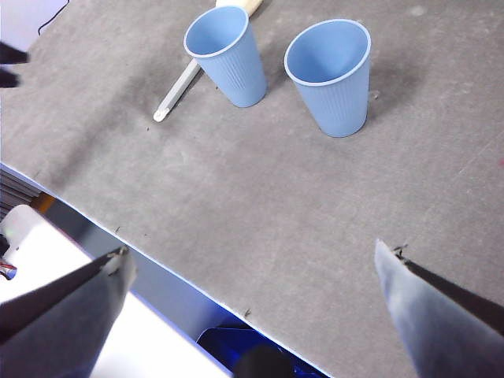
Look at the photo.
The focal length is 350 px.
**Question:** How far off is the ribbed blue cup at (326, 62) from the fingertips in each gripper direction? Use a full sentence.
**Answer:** Along the gripper's own axes, the ribbed blue cup at (326, 62) is offset from the fingertips by 7.6 cm to the right, 5.9 cm up and 30.1 cm forward.

